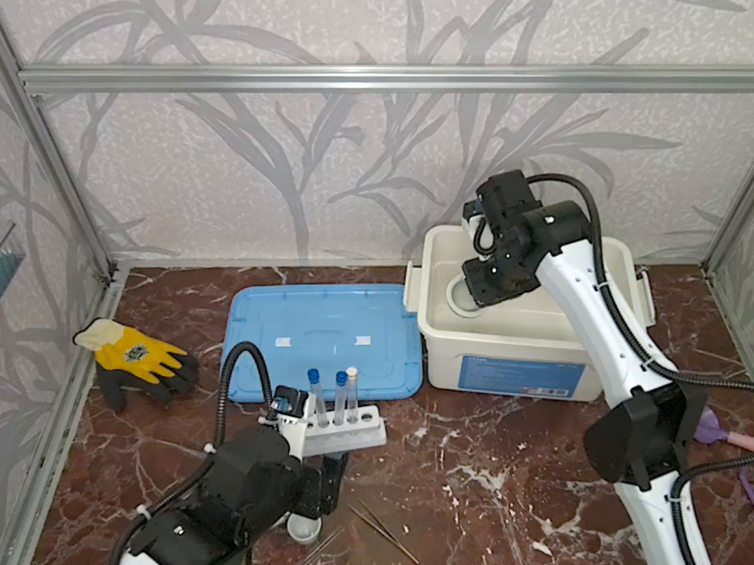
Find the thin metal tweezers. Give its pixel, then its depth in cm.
(378, 525), 90.3 cm
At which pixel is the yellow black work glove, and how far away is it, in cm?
(128, 363), 106.5 cm
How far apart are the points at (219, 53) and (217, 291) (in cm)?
43.3
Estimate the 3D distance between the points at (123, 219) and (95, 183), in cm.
9.1
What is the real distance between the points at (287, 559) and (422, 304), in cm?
41.2
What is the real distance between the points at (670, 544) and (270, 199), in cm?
85.3
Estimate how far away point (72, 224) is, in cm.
115.7
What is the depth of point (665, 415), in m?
0.687
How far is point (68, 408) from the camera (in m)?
1.073
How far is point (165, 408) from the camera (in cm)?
104.1
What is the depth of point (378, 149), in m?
1.102
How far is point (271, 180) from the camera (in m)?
1.150
